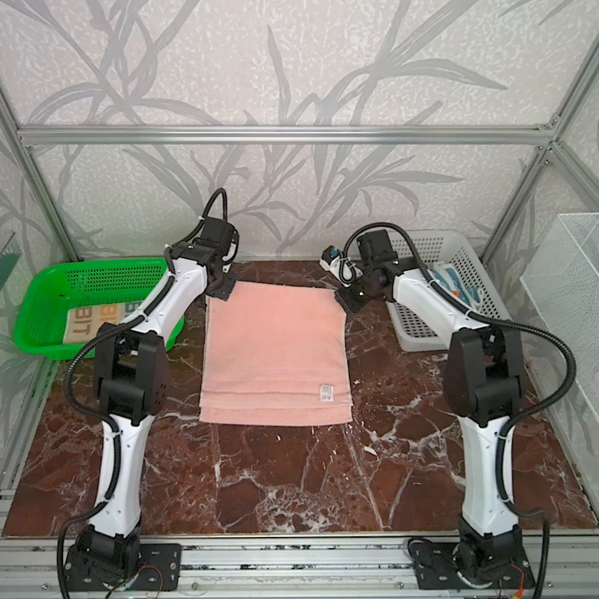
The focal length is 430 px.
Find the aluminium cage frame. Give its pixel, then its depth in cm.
(31, 138), 95.5 cm
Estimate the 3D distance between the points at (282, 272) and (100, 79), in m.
0.635
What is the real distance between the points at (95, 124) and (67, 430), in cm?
67.6
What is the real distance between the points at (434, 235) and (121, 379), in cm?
92.5
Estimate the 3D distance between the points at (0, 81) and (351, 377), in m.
0.975
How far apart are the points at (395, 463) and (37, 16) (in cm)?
110.3
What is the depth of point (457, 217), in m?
1.187
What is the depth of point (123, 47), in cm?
84.6
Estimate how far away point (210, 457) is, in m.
0.882
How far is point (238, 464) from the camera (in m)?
0.868
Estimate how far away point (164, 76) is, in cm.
89.2
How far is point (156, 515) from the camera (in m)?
0.813
